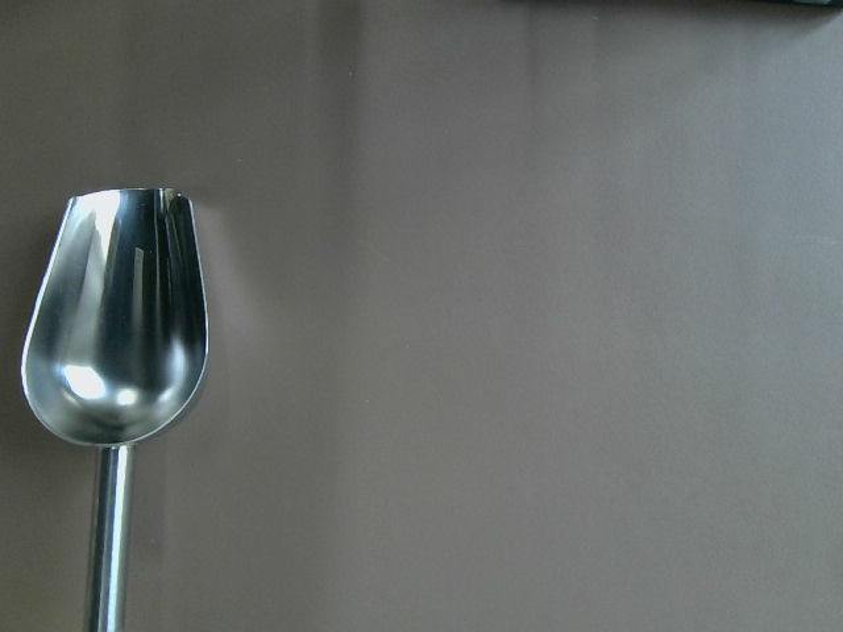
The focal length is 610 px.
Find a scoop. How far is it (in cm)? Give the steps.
Pixel: (116, 323)
Endpoints: (22, 381), (171, 422)
Apparent span = √((171 - 22)² + (422 - 381)²) = 155 px
Physical span ≈ 7.7 cm
Distance from the camera = focal length · physical span / apparent span = 610 · 7.7 / 155 = 30.3 cm
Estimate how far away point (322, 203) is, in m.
0.356
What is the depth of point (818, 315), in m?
0.351
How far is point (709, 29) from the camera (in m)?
0.357
